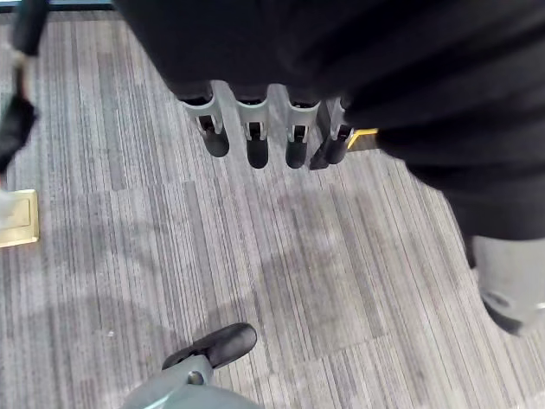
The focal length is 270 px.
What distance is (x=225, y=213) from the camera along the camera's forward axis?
0.63 metres

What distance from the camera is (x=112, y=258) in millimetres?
563

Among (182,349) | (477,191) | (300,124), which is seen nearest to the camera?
(477,191)

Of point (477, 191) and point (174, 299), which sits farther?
point (174, 299)

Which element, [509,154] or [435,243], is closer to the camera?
[509,154]

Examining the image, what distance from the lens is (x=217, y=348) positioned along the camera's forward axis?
53.4cm

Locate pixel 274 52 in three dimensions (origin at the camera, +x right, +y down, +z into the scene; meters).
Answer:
(0.001, -0.037, 0.069)

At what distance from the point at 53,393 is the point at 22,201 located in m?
0.38

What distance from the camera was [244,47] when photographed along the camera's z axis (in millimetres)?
69

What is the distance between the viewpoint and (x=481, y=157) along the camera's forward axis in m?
0.07

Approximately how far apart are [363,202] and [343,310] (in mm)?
276

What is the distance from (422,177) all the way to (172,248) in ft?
1.89

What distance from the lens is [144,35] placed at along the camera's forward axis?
69 millimetres

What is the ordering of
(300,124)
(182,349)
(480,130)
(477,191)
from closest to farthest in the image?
(480,130) < (477,191) < (300,124) < (182,349)

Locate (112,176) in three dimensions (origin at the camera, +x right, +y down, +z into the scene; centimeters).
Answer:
(-35.4, -6.1, 61.2)

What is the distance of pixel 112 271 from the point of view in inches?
21.89

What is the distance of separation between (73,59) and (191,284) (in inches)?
24.01

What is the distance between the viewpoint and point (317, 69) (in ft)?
0.23

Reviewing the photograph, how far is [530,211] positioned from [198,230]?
58.6 centimetres

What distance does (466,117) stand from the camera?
0.06 m

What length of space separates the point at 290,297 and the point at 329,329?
0.11 meters

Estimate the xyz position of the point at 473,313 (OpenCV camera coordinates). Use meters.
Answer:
(0.511, 0.277, 0.662)

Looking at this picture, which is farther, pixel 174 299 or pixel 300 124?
pixel 174 299
